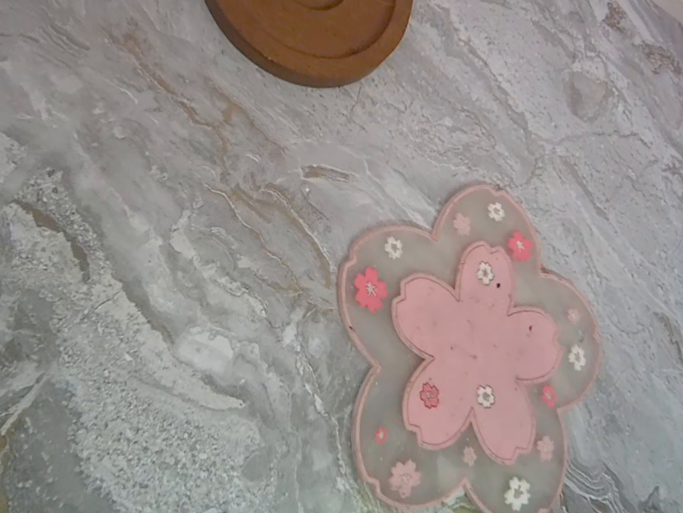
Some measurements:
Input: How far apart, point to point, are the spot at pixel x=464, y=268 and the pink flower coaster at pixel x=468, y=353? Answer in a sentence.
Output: The estimated distance from the pink flower coaster at pixel x=468, y=353 to the spot at pixel x=464, y=268 is 39 millimetres.
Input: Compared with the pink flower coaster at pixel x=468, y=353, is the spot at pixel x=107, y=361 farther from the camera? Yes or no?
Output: no
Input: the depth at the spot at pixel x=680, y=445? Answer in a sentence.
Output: In camera coordinates, the spot at pixel x=680, y=445 has a depth of 333 millimetres.
